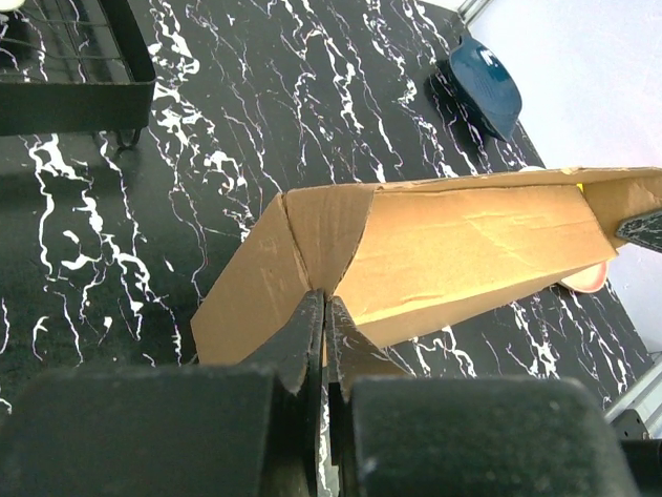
The range from the camera to the spot at (574, 143) is 0.721 m.
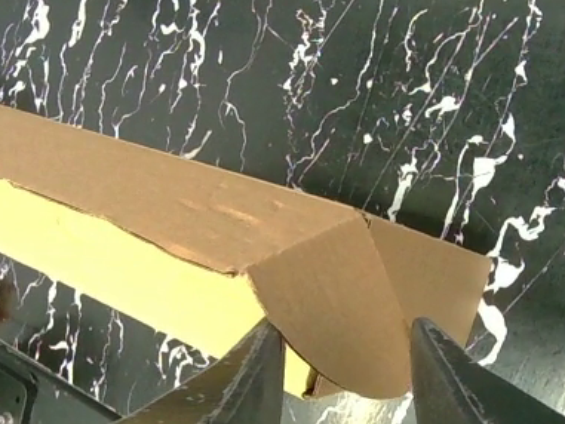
The range from the camera to the spot at (288, 94) is 0.415 m.
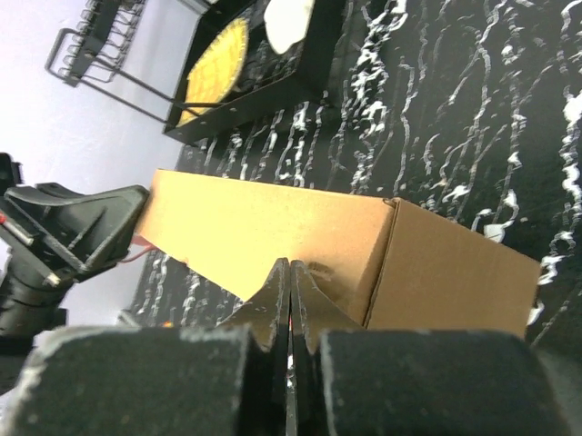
The range from the camera to the spot at (463, 40) is 0.340 m.
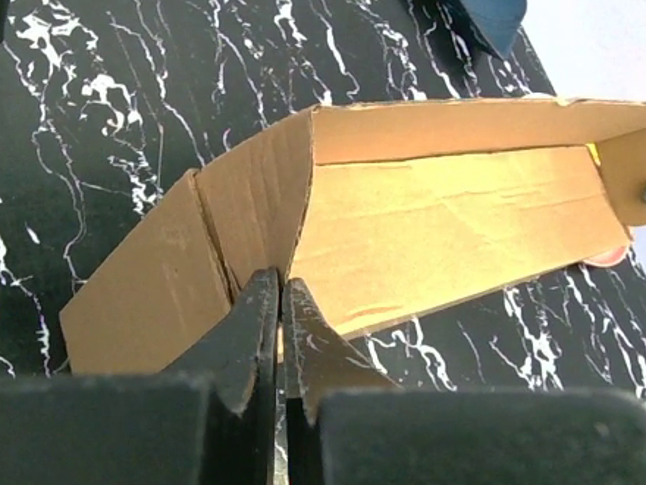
The range from the camera to the spot at (574, 266) is 0.618 m.
